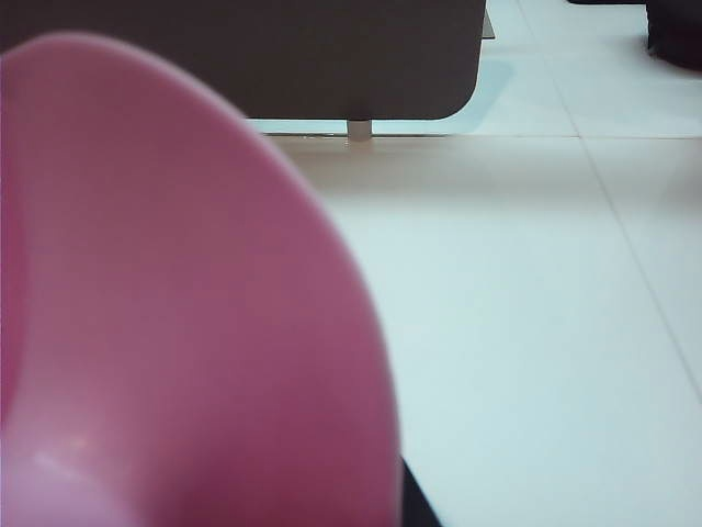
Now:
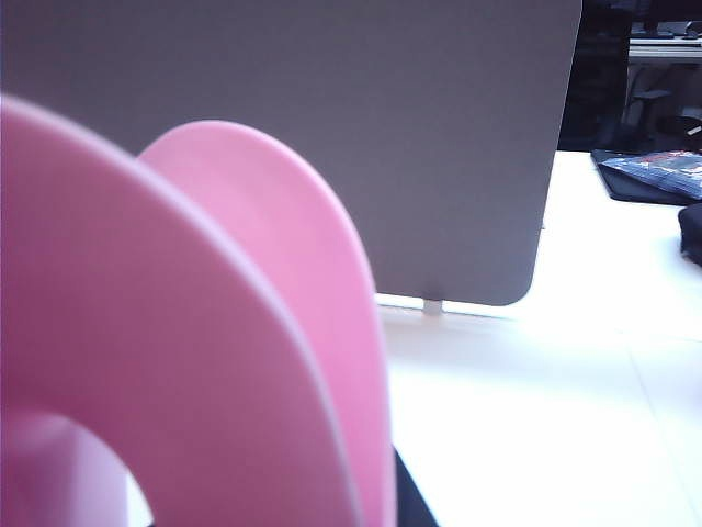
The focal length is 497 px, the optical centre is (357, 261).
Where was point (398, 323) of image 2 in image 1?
[319, 153]
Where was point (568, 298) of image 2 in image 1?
[520, 108]
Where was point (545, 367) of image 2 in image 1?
[493, 183]
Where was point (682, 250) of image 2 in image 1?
[649, 47]
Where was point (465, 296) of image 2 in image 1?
[397, 112]
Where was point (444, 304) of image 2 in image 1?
[373, 125]
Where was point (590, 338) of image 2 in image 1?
[545, 148]
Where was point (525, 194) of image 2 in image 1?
out of view
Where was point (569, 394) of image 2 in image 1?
[521, 209]
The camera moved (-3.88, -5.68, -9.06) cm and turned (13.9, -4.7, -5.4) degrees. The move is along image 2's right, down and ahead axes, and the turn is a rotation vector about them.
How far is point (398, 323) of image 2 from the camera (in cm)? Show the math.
In image 1: (319, 153)
Lens distortion: small
With the camera's turn undone = (319, 153) rotated by (-13.9, 4.7, 5.4) degrees = (365, 274)
Parallax in y = 274 − 323 = -49 px
Pixels from centre = 274 − 261 = 13 px
Depth = (focal length × move down − pixels from centre × move ahead) ÷ parallax = (497 × (-5.68) − 13 × (-9.06)) ÷ (-49) = (-2822.96 − (-117.78)) ÷ (-49) = -2705.18 ÷ (-49) = 55.2 cm
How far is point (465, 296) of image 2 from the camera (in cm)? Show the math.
In image 1: (397, 112)
Lens distortion: small
With the camera's turn undone = (397, 112) rotated by (-13.9, 4.7, 5.4) degrees = (444, 242)
Parallax in y = 242 − 296 = -54 px
Pixels from centre = 242 − 261 = -19 px
Depth = (focal length × move down − pixels from centre × move ahead) ÷ parallax = (497 × (-5.68) − (-19) × (-9.06)) ÷ (-54) = (-2822.96 − 172.14) ÷ (-54) = -2995.1 ÷ (-54) = 55.5 cm
